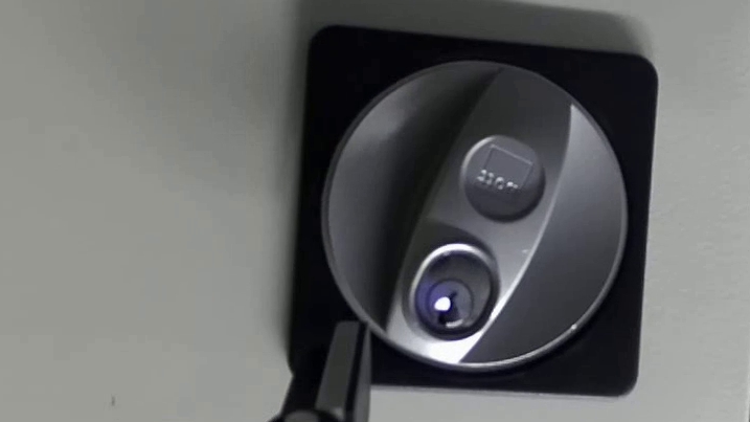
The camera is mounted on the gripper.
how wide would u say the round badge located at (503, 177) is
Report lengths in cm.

1.9 centimetres

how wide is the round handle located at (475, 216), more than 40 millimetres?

yes

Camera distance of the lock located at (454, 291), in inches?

6.4 inches

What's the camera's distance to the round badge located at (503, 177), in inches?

6.5 inches

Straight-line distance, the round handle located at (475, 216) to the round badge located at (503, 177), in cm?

1.2 centimetres

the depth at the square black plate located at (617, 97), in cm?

17.9 centimetres

